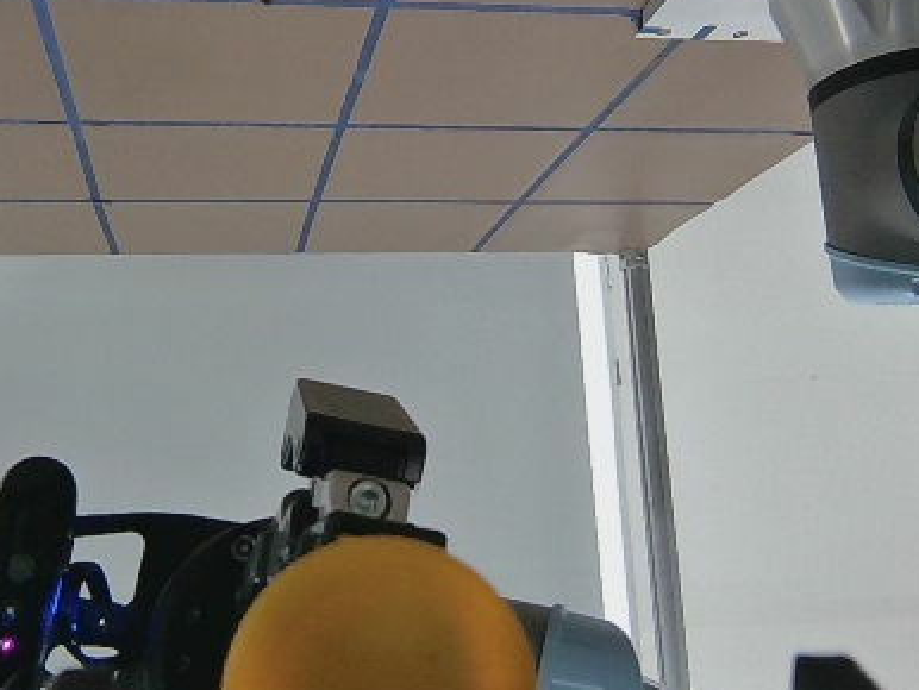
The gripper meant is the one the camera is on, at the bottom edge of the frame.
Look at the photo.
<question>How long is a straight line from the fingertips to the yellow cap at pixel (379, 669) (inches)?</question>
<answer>1.9</answer>
